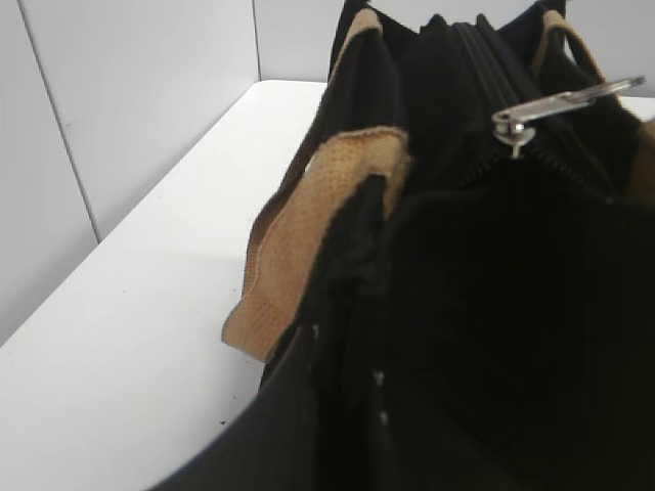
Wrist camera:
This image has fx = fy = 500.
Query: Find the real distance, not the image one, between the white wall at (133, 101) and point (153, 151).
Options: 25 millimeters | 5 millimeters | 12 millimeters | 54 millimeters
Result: 54 millimeters
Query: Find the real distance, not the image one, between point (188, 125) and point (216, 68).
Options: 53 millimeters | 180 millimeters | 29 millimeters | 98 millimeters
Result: 98 millimeters
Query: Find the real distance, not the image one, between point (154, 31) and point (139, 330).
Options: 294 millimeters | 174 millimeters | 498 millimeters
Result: 294 millimeters
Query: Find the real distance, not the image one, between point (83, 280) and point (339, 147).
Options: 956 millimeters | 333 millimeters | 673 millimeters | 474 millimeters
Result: 333 millimeters
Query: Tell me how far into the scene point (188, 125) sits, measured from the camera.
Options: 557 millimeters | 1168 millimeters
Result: 557 millimeters
